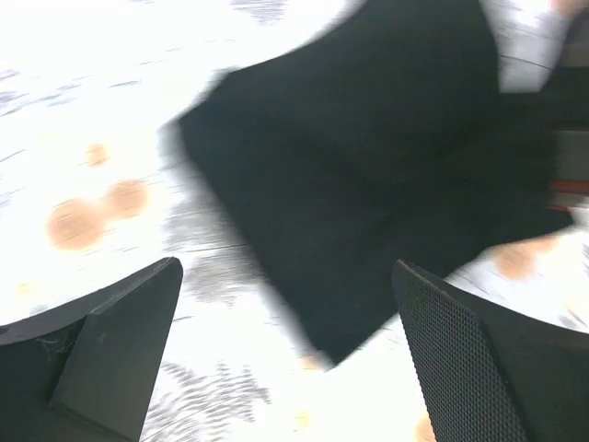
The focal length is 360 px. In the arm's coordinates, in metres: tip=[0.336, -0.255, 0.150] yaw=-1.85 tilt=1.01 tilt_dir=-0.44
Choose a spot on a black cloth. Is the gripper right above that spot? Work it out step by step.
Black cloth: pixel (364, 149)
Spot straight below the gripper: (244, 266)
Offset right in the image ≈ 0.087 m
Offset up in the image ≈ 0.089 m
Image right, in the arm's axes = (cos(yaw), sin(yaw)) = (cos(-1.85), sin(-1.85)) = (-0.276, -0.961)
Image up, in the arm's axes = (-sin(yaw), cos(yaw)) = (0.961, -0.276)
Move = offset right × image right + offset up × image up = 0.087 × (-0.276, -0.961) + 0.089 × (0.961, -0.276) = (0.062, -0.108) m
New position = tip + move = (0.336, -0.255) + (0.062, -0.108) = (0.398, -0.363) m
Length of the move = √(0.062² + (-0.108)²) = 0.125 m
Lined up (within 0.02 m)? 0.125 ≥ 0.02, so no
